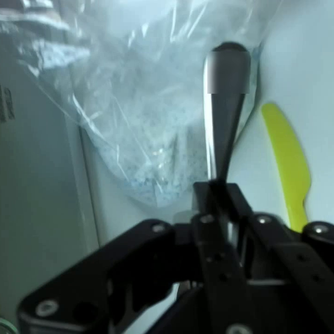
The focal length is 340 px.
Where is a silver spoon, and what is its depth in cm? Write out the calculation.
Position in the image: (227, 111)
Edge pixels: (213, 180), (230, 42)
Apparent size = sqrt((230 - 213)^2 + (180 - 42)^2) = 139 px
True size ≈ 6.8 cm
Depth = focal length * true size / apparent size = 340 * 6.8 / 139 = 16.6 cm
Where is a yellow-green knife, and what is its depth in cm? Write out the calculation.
Position in the image: (289, 157)
Edge pixels: (277, 169), (307, 161)
Apparent size = sqrt((307 - 277)^2 + (169 - 161)^2) = 31 px
True size ≈ 2.3 cm
Depth = focal length * true size / apparent size = 340 * 2.3 / 31 = 25.2 cm
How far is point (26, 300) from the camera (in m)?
0.086
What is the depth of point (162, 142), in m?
0.258
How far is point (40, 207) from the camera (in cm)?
25.0
